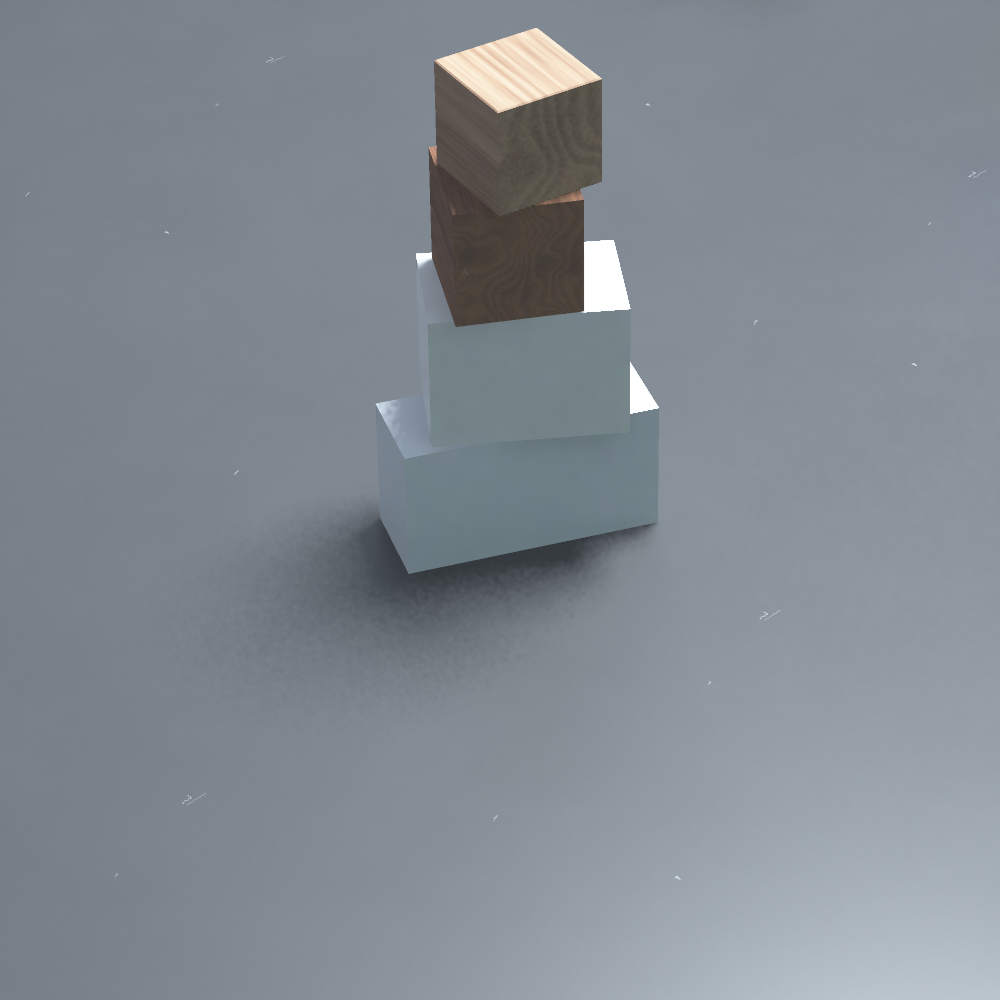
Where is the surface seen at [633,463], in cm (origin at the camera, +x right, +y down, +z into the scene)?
(4.6, -1.2, 137.3)

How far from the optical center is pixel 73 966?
121.4 centimetres

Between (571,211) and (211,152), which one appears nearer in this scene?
(571,211)

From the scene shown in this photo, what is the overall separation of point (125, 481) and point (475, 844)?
0.23 metres

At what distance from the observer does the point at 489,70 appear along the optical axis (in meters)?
1.28

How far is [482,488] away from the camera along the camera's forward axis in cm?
135.8

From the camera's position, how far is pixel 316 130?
160.6 cm

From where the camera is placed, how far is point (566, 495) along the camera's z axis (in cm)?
137.1

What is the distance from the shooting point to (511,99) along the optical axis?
127.0cm

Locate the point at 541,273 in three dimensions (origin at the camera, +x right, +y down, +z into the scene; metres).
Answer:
(0.014, -0.074, 1.309)

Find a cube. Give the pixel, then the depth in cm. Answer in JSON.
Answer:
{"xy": [505, 254], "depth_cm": 130.2}

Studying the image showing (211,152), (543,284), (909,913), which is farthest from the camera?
(211,152)

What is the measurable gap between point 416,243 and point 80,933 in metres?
0.40

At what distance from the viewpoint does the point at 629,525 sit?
1.39m

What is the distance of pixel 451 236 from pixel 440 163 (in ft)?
0.10

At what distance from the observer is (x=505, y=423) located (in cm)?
134.3

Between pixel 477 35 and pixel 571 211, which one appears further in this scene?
pixel 477 35

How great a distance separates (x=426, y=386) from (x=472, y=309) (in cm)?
4.6
